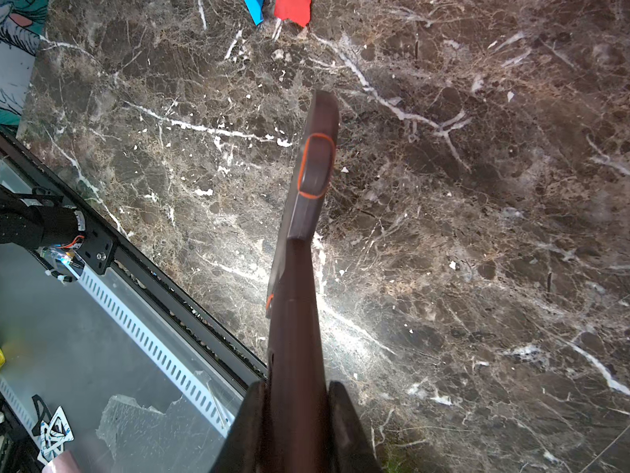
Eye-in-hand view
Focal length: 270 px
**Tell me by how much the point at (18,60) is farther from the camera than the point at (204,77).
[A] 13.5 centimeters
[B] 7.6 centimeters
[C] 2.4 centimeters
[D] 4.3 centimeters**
A

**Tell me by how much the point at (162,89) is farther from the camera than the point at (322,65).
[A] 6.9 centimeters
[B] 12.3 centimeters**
A

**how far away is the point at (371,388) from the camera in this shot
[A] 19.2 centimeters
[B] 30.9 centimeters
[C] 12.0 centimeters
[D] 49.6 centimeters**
B

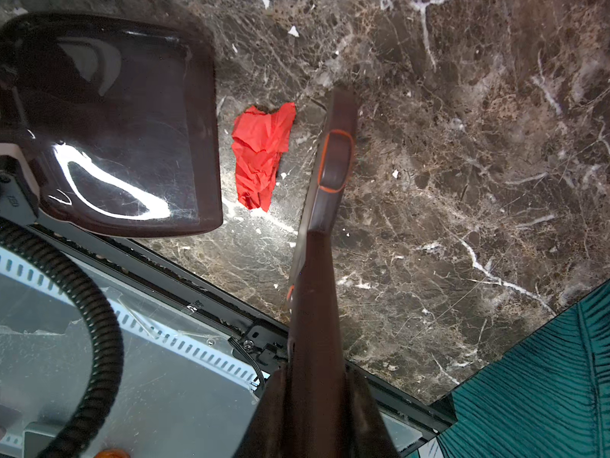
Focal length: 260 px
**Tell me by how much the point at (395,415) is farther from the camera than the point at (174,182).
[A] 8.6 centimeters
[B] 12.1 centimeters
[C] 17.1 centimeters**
C

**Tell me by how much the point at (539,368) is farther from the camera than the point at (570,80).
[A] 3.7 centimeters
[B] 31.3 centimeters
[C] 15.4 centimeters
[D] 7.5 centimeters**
C

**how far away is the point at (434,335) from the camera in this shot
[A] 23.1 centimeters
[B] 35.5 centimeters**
B

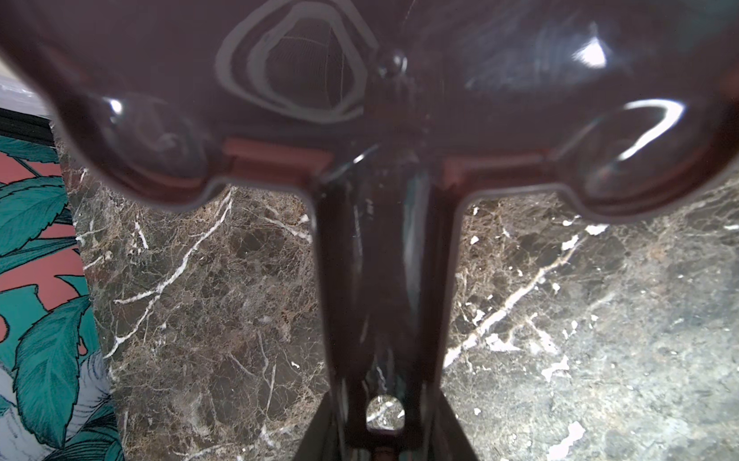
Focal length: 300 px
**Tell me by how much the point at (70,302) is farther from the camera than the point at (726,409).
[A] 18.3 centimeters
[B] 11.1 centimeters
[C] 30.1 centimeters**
C

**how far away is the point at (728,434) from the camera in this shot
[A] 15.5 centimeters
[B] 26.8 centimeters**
A

